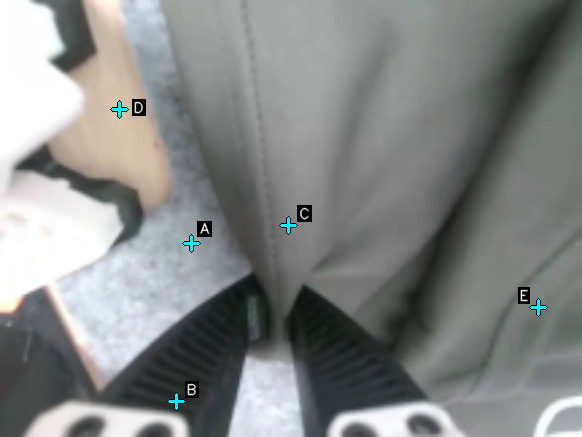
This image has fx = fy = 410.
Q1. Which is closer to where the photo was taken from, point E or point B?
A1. Point B, by the look of it.

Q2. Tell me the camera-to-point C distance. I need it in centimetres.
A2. I'd say 11.5cm.

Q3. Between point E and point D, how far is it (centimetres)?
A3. The distance is about 14.6cm.

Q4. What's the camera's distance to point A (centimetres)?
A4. Approximately 14.0cm.

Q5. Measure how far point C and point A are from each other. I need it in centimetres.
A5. About 4.2cm.

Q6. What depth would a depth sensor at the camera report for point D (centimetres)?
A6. I'd say 11.7cm.

